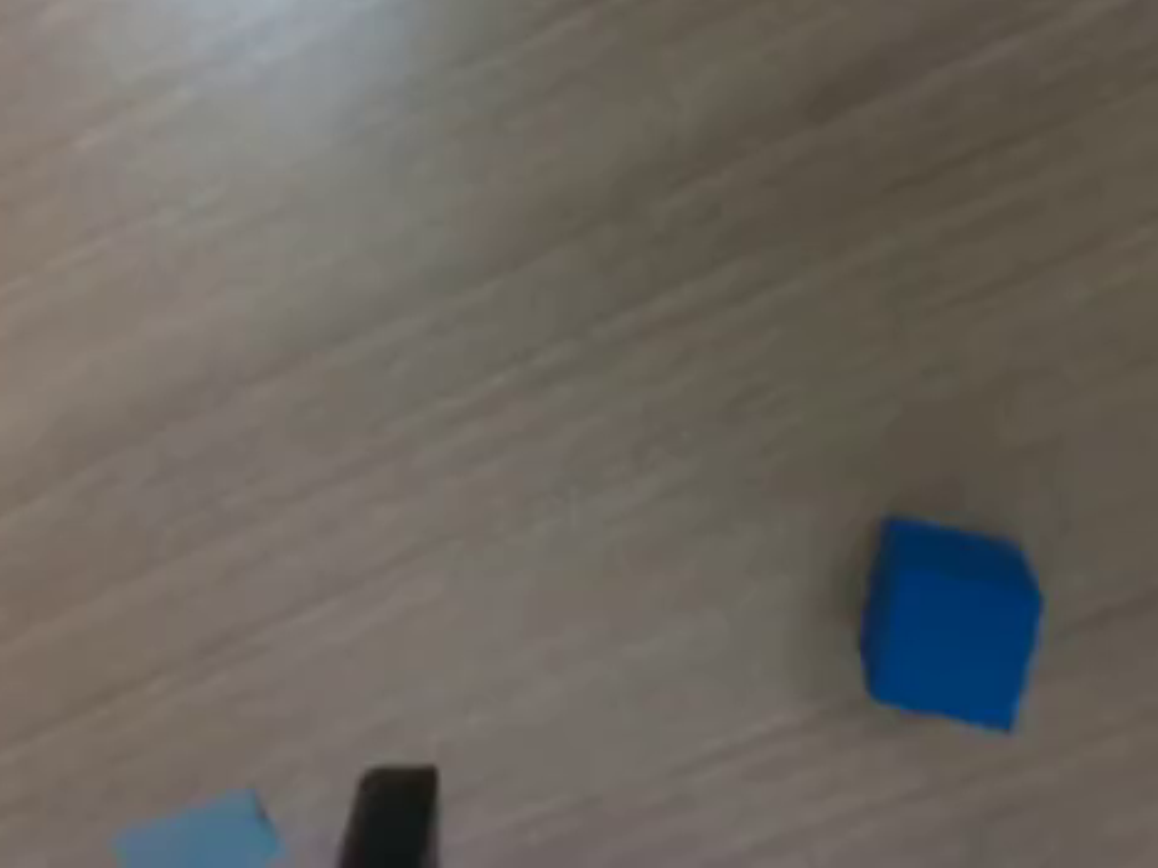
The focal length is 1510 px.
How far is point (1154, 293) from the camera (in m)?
0.275
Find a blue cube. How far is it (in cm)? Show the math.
Position in the image: (950, 621)
Endpoints: (930, 712), (971, 533)
Size in pixels = √((971 − 930)² + (712 − 533)²) = 184 px
Actual size ≈ 3.4 cm
Depth = focal length × actual size ÷ size in pixels = 1510 × 3.4 ÷ 184 = 27.9 cm
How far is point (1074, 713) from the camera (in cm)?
29.1
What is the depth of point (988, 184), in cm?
27.4
